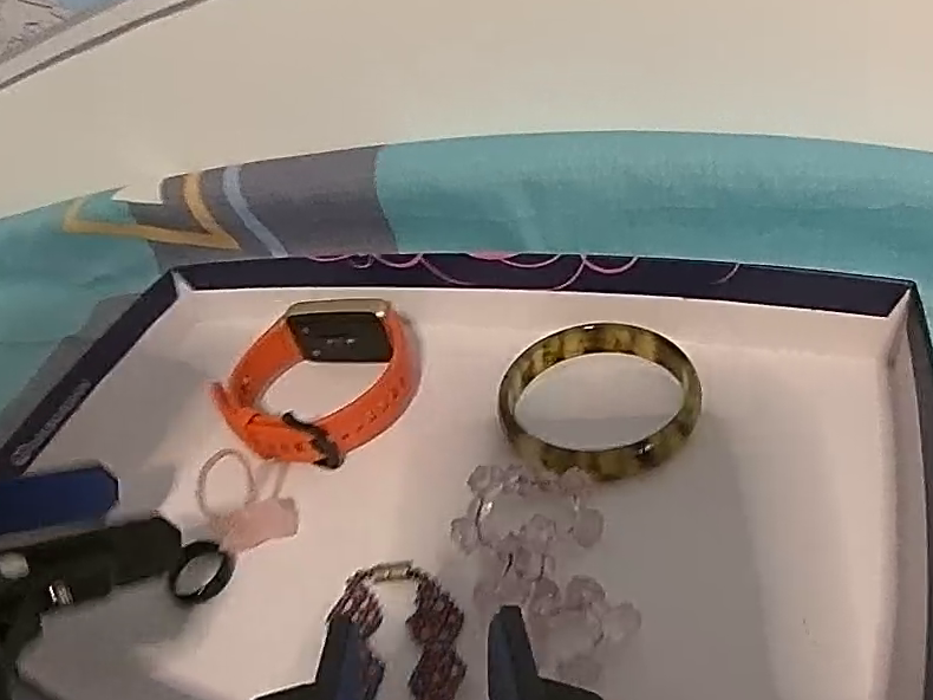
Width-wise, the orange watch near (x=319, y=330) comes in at 6.6 centimetres.
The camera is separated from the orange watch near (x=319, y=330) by 25.7 centimetres.
